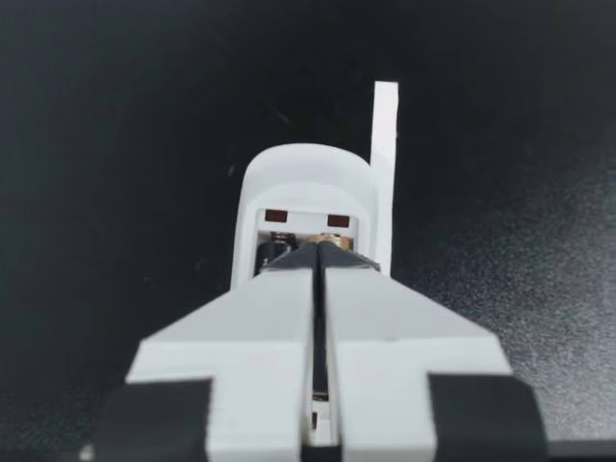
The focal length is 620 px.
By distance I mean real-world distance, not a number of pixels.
distance from point (150, 296) to point (588, 302)? No need to be exact.
0.16 m
Say the depth of point (588, 302). No need to be exact.
0.22 m
How far does point (357, 36) lie from the point of view of this shot? No need to be exact.
0.24 m
What distance separates point (357, 36) from point (448, 238)? No need to be exact.
0.09 m
